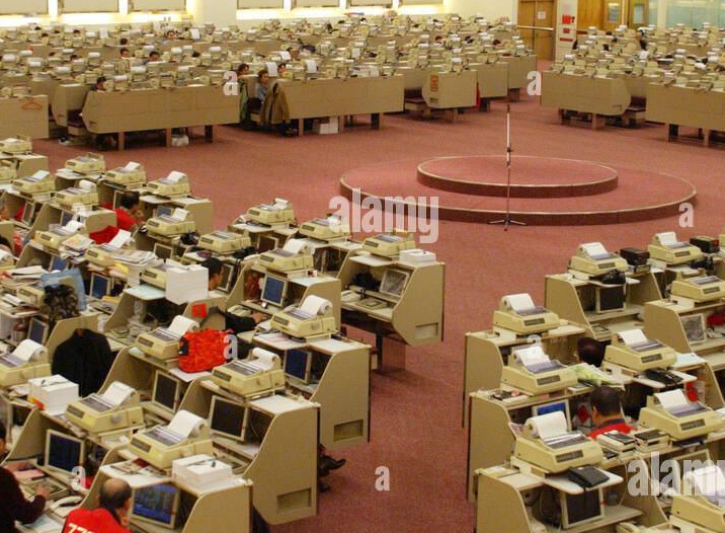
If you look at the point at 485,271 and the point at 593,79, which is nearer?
the point at 485,271

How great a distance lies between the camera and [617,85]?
80.7ft

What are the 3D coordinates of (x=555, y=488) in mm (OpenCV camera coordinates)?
(1011, 1164, 7210)

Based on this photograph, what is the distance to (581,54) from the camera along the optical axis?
28.1 metres

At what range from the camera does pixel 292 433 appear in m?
8.08

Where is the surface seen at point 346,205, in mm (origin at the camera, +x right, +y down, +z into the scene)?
(-203, -795, 17894)

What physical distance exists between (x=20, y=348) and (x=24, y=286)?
1799mm

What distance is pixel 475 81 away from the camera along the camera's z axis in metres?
26.1

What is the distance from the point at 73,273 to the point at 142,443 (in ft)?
11.9

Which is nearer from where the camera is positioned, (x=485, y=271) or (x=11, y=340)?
(x=11, y=340)

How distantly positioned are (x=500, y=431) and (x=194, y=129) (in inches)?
655

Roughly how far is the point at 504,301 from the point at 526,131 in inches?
587

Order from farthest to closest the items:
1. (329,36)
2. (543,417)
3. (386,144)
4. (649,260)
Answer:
1. (329,36)
2. (386,144)
3. (649,260)
4. (543,417)

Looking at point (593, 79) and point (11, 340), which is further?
point (593, 79)

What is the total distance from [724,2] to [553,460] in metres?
36.6

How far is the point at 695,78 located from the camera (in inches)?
927

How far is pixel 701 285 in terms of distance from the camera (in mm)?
10695

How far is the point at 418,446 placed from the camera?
32.2ft

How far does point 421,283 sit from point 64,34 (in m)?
22.2

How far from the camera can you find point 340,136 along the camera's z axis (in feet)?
78.4

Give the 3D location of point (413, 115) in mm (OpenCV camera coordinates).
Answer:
(976, -2886, 26263)

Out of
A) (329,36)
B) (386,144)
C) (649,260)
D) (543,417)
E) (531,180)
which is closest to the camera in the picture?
(543,417)

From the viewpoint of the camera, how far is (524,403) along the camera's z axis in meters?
8.38
